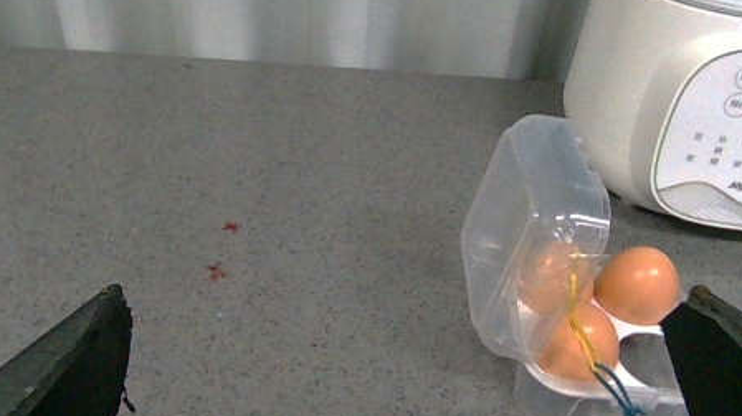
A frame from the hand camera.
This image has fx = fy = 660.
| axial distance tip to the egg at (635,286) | 19.8 centimetres |
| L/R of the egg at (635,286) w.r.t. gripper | Right |
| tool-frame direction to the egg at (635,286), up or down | Down |
